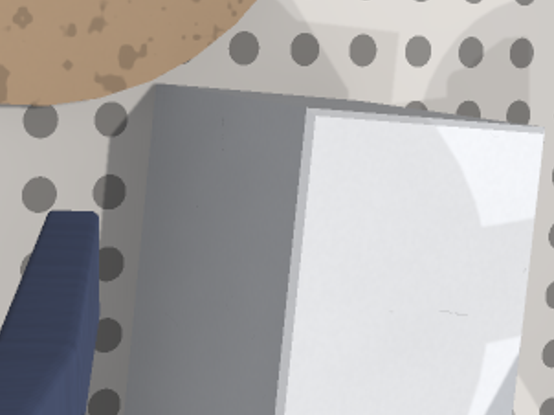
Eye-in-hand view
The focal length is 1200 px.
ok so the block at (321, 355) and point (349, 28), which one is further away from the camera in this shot Point (349, 28) is deeper.
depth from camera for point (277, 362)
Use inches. Looks like 5.6 inches.
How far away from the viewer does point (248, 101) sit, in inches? I'd say 5.9 inches.
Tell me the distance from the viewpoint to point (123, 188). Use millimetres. Looks like 178 millimetres.
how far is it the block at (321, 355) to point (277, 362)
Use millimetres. roughly 5 millimetres
